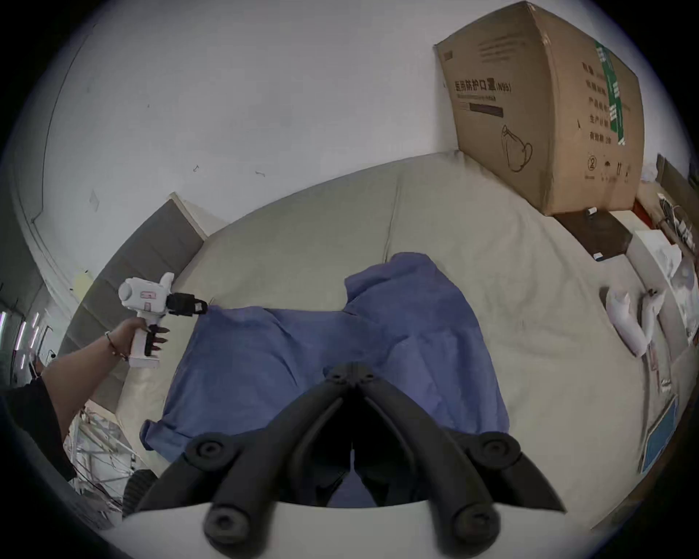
Question: From where this photo was taken, how far away is point [474, 132] (millimetres)? Number only.
Answer: 521

Question: What is the depth value of point [450, 346] (millimetres)? Number only.
Answer: 234

Question: Would you say point [296, 158] is behind point [413, 179], depth-wise, from the camera's view? Return a boolean.
Answer: true

Question: Which is further into the scene, point [419, 221] or point [217, 123]?
Answer: point [217, 123]

Question: Depth to point [427, 149], please. Report lengths in millimetres. Number only.
Answer: 753

